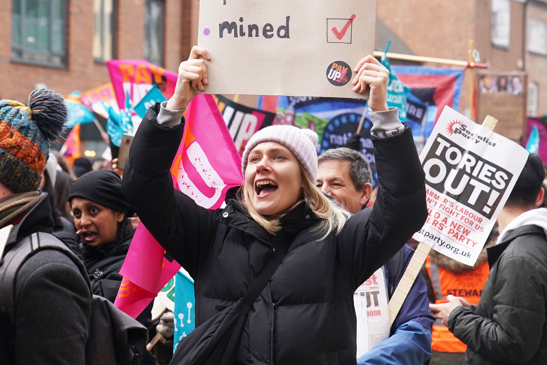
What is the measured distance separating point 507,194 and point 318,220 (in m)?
1.93

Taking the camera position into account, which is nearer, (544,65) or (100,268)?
(100,268)

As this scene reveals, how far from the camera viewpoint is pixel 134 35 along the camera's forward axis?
954 inches

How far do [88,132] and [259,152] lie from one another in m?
22.5

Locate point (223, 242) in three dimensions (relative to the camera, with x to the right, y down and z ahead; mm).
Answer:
(-159, 190, 3300)

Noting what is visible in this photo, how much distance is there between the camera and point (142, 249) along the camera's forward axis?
4.29 m

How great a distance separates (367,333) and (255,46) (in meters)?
1.55

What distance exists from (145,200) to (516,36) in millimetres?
40676

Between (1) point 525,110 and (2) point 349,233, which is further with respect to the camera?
(1) point 525,110

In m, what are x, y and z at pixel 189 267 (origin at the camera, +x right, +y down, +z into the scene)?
(-0.27, 0.28, 3.37)

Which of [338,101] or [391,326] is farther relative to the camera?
[338,101]

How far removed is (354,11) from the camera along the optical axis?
3.37 m

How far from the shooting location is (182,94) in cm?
314

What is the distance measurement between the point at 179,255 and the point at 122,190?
0.29 metres

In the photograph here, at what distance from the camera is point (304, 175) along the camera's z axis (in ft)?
11.2

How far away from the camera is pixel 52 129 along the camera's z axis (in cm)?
294

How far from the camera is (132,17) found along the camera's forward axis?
2419cm

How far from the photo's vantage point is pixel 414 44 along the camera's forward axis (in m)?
39.4

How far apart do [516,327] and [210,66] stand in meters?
2.23

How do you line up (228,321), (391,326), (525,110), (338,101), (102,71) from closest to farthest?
1. (228,321)
2. (391,326)
3. (338,101)
4. (525,110)
5. (102,71)

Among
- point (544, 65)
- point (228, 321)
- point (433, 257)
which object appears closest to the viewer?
point (228, 321)

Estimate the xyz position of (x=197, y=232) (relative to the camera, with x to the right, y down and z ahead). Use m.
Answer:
(-0.24, 0.16, 3.33)

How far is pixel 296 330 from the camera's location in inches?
122
